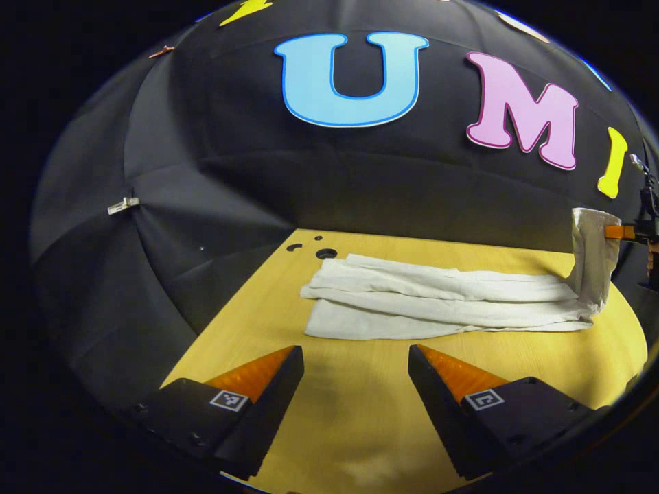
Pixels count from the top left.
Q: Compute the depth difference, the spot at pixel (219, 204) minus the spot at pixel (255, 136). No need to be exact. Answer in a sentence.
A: Along the viewing axis, the spot at pixel (219, 204) lies beyond the spot at pixel (255, 136) by 5 inches.
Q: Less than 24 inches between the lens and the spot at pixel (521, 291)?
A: yes
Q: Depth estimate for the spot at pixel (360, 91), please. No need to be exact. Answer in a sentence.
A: From the viewpoint of this photo, the spot at pixel (360, 91) is 13 inches away.
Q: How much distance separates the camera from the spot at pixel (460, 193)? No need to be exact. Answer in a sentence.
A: The distance from the camera to the spot at pixel (460, 193) is 17 inches.
